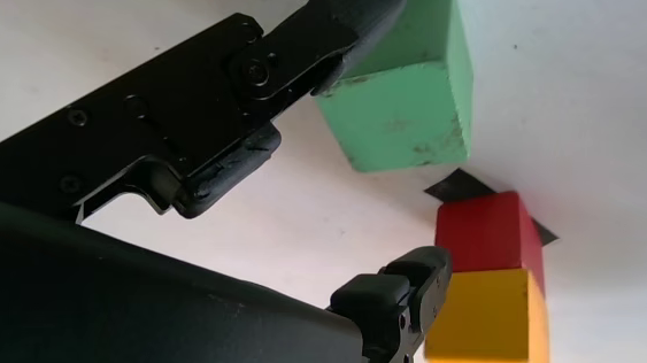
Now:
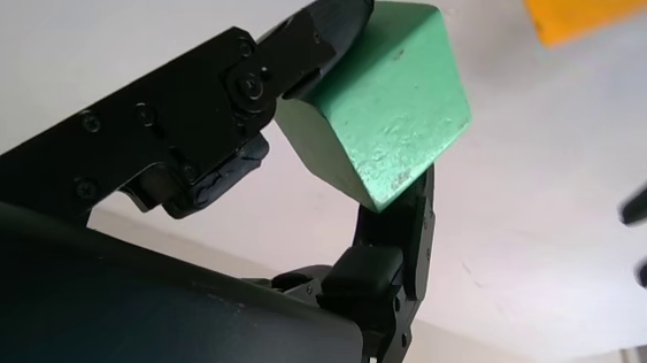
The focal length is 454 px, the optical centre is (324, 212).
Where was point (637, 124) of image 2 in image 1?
[556, 347]
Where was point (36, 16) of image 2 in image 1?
hidden
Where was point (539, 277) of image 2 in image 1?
out of view
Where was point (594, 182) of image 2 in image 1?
out of view
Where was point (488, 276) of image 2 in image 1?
out of view
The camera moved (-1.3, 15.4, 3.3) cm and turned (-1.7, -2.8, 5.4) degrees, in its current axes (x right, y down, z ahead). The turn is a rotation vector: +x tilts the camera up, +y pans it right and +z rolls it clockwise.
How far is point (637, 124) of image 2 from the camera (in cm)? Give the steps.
In image 1: (556, 347)
Lens distortion: small
With the camera's turn undone = (556, 347) rotated by (1.7, 2.8, -5.4) degrees = (594, 312)
Parallax in y = 312 - 124 = 188 px
Pixels from centre = 312 - 212 = 100 px
Depth = (focal length * move down - pixels from centre * move ahead) / parallax = (454 * 15.4 - 100 * 3.3) / 188 = (6991.6 - 330) / 188 = 6661.6 / 188 = 35.4 cm
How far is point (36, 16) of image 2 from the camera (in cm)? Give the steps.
In image 1: hidden, so can't triangulate
Estimated depth: about 36.1 cm
